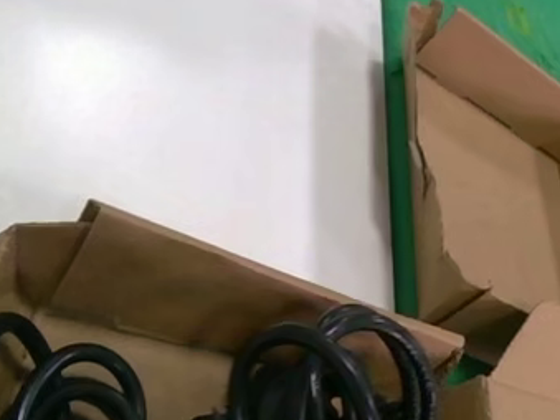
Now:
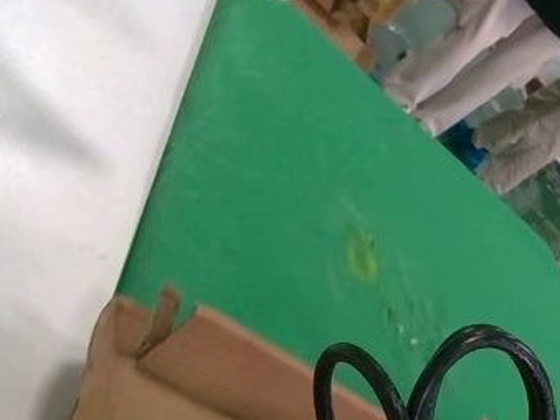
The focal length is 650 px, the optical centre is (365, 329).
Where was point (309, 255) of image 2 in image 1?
[483, 13]
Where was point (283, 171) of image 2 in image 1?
out of view
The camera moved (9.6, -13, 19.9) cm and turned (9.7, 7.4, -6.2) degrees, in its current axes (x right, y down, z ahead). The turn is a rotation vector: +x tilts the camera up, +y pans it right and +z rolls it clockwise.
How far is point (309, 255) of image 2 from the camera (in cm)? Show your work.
Same point in image 1: (483, 13)
Lens distortion: small
Corrected for the turn = (483, 13) rotated by (-9.7, -7.4, 6.2) degrees = (418, 153)
Parallax in x = 418 − 309 = 109 px
Pixels from centre = 418 − 365 = 53 px
Depth = (focal length × move right − pixels from centre × move ahead) / parallax = (650 × 9.6 − 53 × 19.9) / 109 = (6240 − 1054.7) / 109 = 5185.3 / 109 = 47.6 cm
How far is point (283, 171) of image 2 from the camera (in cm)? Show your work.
Same point in image 1: out of view, so can't triangulate
Depth by eye ≈ 49.5 cm
